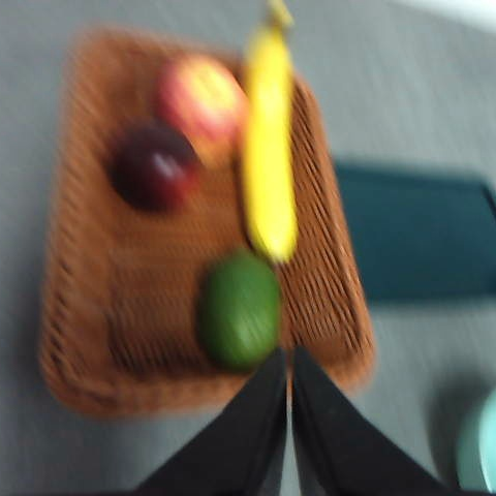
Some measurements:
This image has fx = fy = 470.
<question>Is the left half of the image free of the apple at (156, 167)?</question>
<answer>no</answer>
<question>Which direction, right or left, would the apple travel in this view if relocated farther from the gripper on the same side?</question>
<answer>left</answer>
